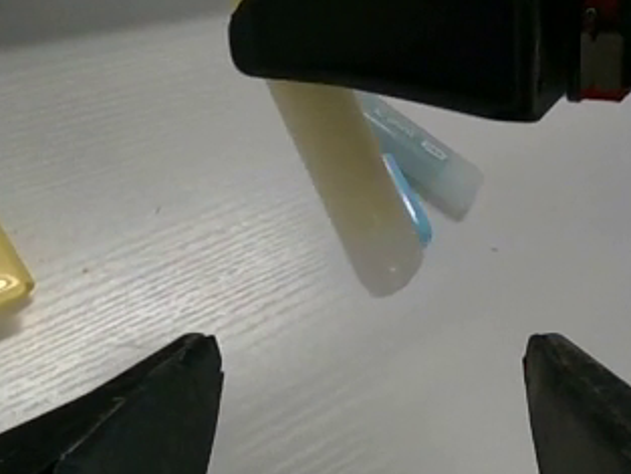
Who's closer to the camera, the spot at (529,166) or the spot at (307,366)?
spot at (307,366)
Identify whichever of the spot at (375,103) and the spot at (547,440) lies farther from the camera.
spot at (375,103)
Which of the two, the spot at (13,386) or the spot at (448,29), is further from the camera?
spot at (13,386)
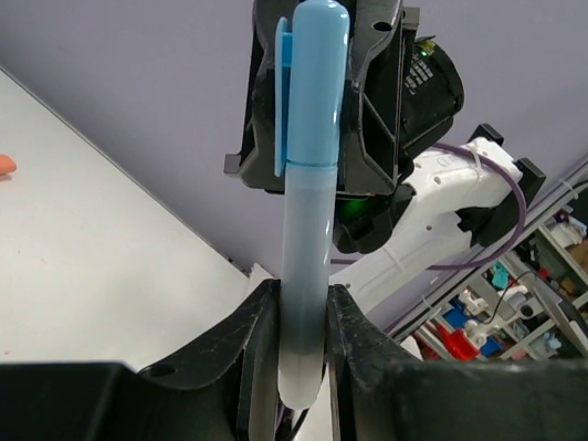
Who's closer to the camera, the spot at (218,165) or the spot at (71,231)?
spot at (71,231)
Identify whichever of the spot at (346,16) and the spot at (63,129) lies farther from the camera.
spot at (63,129)
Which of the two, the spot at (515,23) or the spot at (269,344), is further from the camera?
spot at (515,23)
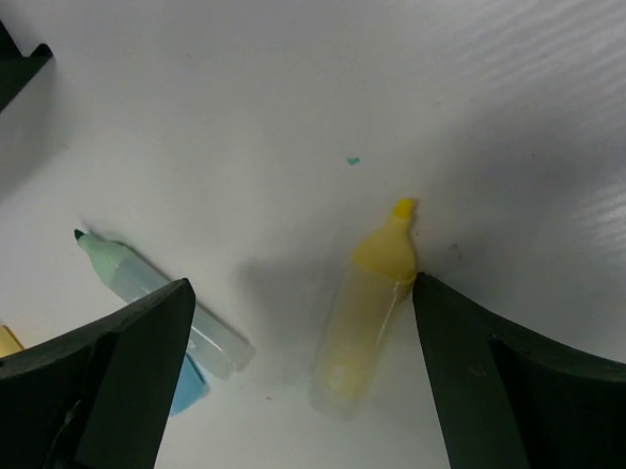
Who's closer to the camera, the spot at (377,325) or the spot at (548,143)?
spot at (548,143)
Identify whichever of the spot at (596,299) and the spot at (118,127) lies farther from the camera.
spot at (118,127)
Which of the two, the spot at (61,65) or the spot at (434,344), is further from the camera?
spot at (61,65)
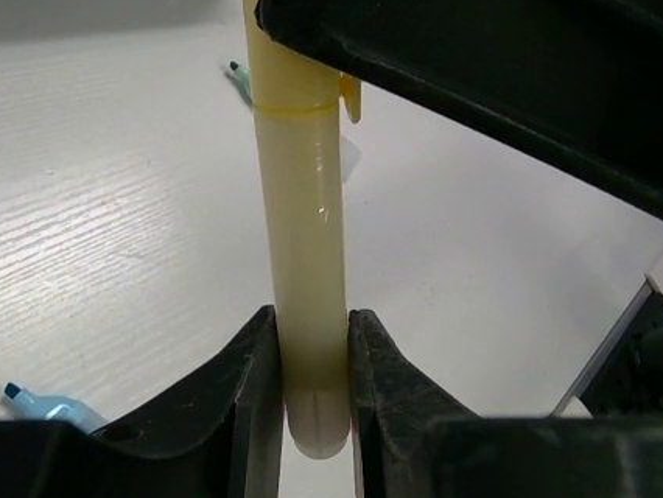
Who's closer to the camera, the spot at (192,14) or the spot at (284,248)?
spot at (284,248)
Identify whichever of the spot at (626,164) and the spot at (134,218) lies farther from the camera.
spot at (134,218)
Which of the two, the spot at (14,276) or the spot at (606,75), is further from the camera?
spot at (14,276)
